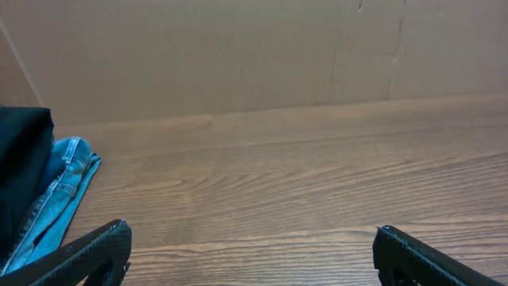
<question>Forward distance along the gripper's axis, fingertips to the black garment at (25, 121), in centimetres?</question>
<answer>21.0 centimetres</answer>
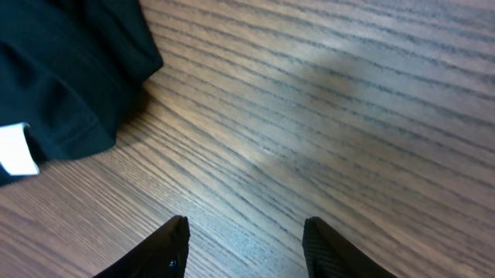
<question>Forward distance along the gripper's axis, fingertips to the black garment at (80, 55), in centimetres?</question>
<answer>7.7 centimetres</answer>
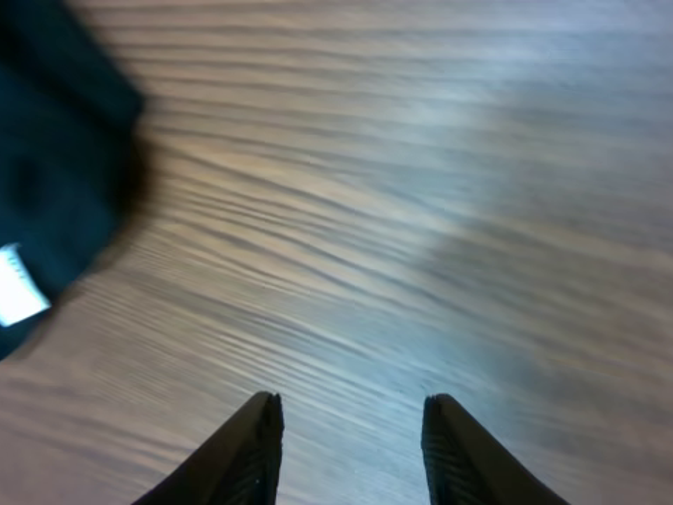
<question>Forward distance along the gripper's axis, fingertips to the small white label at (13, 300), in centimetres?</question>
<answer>12.7 centimetres</answer>
